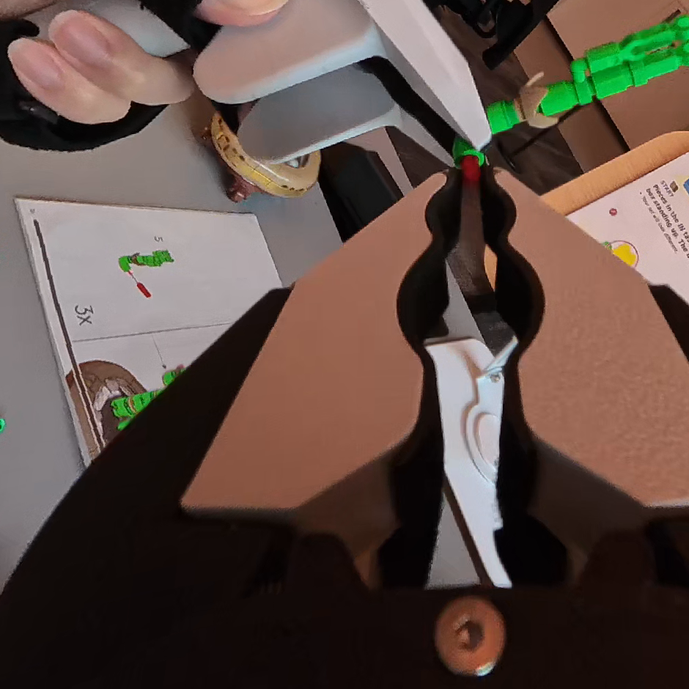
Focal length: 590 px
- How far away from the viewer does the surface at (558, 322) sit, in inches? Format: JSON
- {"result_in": 3.3}
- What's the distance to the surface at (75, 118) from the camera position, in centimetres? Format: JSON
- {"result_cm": 18.7}
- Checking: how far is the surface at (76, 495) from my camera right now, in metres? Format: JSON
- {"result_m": 0.079}
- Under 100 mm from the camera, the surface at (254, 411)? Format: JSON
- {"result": true}
